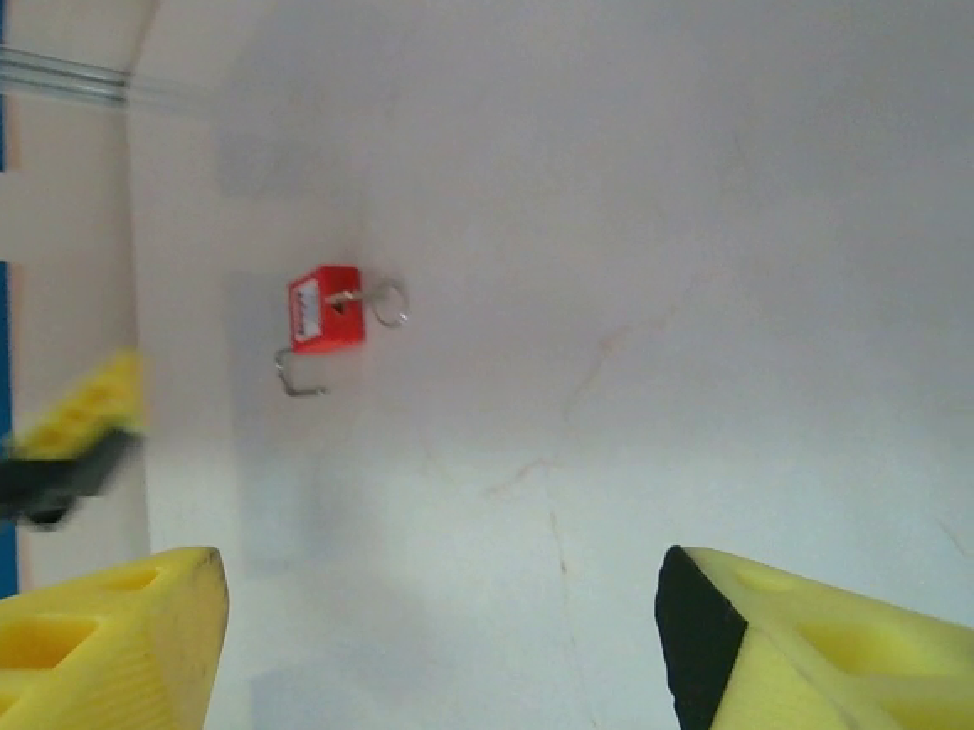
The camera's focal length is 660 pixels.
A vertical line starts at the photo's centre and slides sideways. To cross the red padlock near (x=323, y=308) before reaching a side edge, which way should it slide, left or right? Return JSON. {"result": "left"}
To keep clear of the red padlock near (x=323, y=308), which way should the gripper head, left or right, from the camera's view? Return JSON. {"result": "right"}
